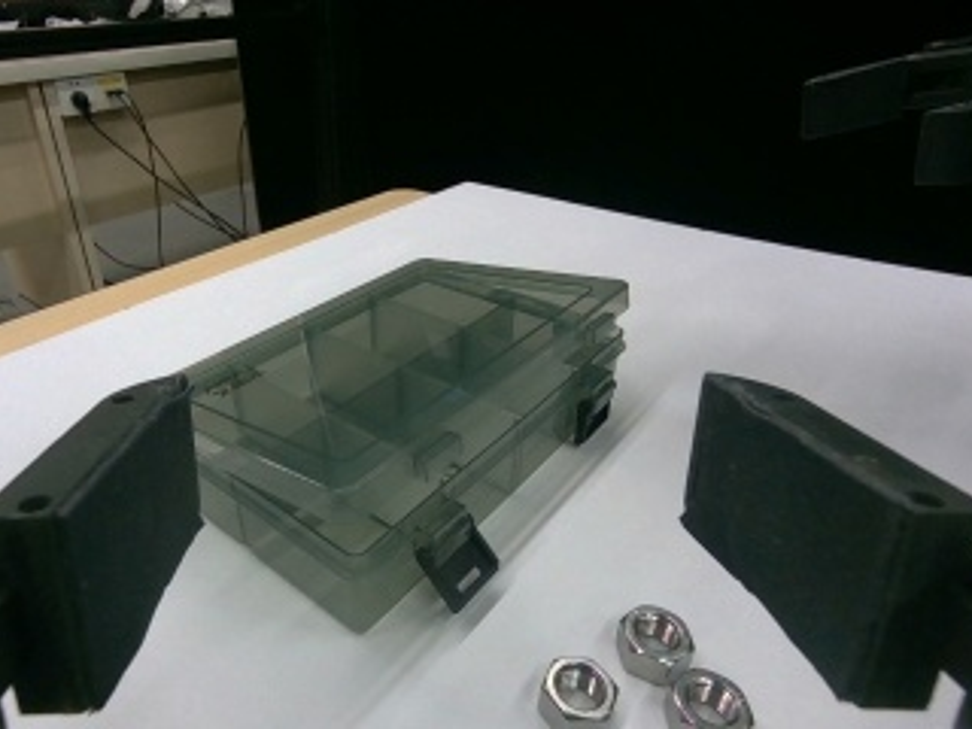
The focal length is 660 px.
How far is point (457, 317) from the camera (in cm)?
38.3
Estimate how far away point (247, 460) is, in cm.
23.8
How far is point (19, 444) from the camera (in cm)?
32.5
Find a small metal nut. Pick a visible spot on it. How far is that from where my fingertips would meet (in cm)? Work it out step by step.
Where the fingertips would meet: pixel (447, 408), depth ~ 11.4 cm
Small metal nut: pixel (654, 636), depth ~ 22.0 cm
Forward = object depth - fingertip depth = 22.0 - 11.4 = 10.6 cm
Right of the fingertips ~ 7.8 cm
Down from the fingertips ~ 8.3 cm
Straight-line distance = sqrt(forward**2 + right**2 + down**2) = sqrt(10.6**2 + 7.8**2 + 8.3**2) = 15.6 cm
